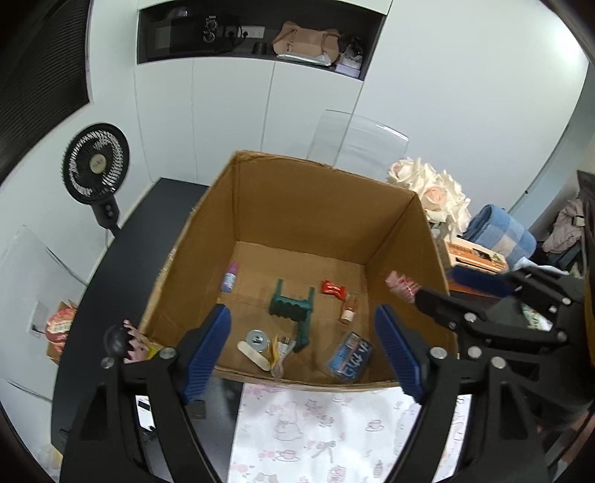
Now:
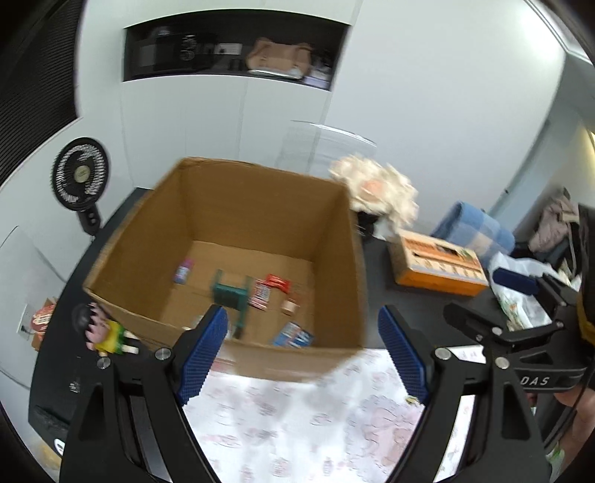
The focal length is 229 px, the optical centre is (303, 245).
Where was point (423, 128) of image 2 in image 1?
[452, 124]
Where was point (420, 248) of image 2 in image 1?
[461, 253]
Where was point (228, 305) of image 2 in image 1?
[284, 316]
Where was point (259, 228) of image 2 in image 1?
[315, 231]
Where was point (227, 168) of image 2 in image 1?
[290, 166]
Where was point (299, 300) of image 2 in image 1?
[355, 307]
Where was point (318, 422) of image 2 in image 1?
[372, 428]
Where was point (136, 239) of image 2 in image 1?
[188, 253]
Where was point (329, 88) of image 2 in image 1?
[361, 77]
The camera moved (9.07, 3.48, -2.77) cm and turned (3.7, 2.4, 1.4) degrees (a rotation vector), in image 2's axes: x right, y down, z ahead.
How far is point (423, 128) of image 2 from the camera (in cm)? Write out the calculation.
Same point in image 1: (452, 124)
Lens distortion: too large to triangulate
Estimated depth ≈ 100.4 cm
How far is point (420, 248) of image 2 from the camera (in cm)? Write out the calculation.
Same point in image 1: (461, 253)
Lens distortion: too large to triangulate
Estimated depth ≈ 54.6 cm
